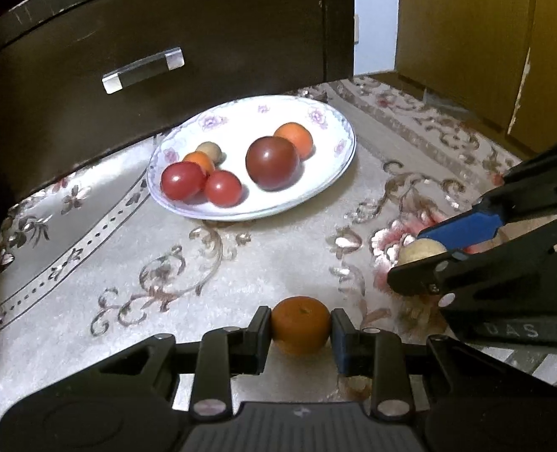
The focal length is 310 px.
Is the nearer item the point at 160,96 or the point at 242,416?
the point at 242,416

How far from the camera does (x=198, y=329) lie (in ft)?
0.591

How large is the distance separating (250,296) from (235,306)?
0.012 m

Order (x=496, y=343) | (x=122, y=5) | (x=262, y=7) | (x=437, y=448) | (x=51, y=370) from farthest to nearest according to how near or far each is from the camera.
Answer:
(x=262, y=7) → (x=122, y=5) → (x=51, y=370) → (x=496, y=343) → (x=437, y=448)

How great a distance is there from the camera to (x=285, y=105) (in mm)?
307

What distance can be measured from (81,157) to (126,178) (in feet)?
0.277

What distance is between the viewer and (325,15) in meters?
0.320

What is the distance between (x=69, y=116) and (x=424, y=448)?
387 millimetres

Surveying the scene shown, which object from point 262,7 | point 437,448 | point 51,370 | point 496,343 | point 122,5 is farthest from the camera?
point 262,7

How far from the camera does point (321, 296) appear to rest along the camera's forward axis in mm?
187

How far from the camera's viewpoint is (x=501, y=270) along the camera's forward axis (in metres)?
0.086

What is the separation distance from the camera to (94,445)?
41 millimetres

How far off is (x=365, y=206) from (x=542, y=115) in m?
0.593

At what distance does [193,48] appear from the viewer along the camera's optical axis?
295 millimetres

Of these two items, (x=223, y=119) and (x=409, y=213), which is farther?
(x=223, y=119)

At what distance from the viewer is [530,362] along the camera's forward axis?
0.423 feet

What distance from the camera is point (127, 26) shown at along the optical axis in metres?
0.246

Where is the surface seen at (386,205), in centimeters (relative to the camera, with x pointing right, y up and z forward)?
(8.3, 1.7, 23.2)

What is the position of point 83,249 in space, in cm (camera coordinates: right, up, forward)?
(-17.4, -1.8, 23.8)

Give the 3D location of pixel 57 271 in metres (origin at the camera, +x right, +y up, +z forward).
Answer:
(-0.196, -0.037, 0.223)

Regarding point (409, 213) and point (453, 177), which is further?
point (453, 177)

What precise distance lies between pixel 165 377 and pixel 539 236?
0.125 meters

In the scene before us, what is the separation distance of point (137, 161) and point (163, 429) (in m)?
0.318
